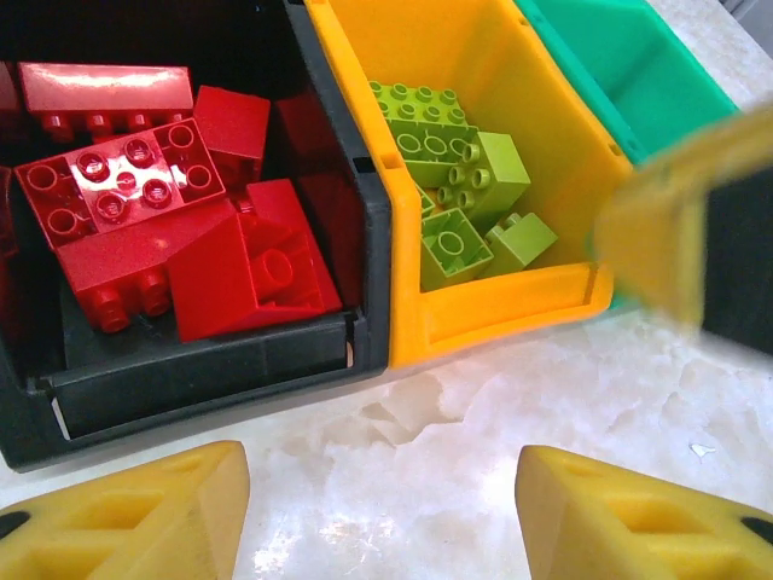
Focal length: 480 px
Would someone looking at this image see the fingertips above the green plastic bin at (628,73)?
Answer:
No.
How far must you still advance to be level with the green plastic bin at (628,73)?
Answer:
The green plastic bin at (628,73) is 27.9 centimeters ahead.
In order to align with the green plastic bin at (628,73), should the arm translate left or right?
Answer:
The green plastic bin at (628,73)? right.
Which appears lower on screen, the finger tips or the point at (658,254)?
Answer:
The finger tips are lower in the photo.
